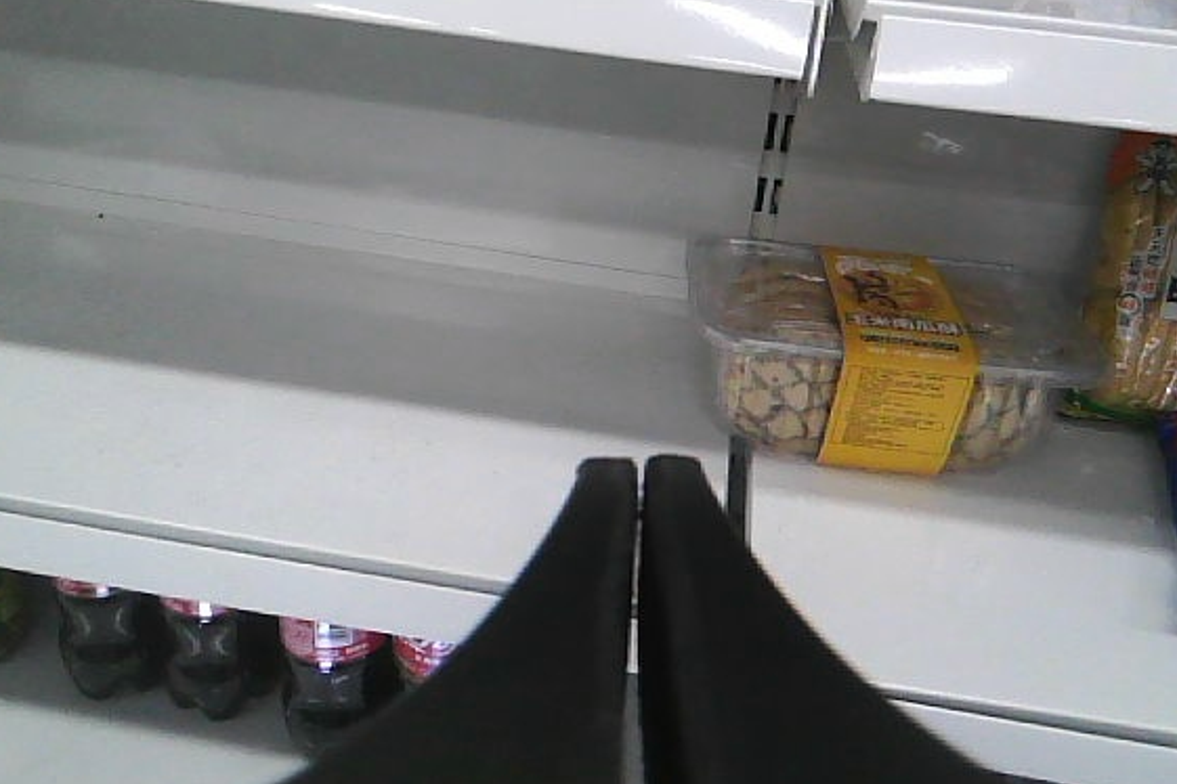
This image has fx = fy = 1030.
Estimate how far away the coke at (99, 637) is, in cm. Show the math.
Physical size ≈ 7.3 cm
Opposite edges: (59, 640), (161, 633)
Size in pixels = √((161 − 59)² + (640 − 633)²) = 102 px
Depth = focal length × physical size / size in pixels = 1030 × 7.3 / 102 = 73.7 cm
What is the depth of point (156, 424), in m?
0.602
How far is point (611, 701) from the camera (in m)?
0.070
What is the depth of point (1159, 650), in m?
0.506
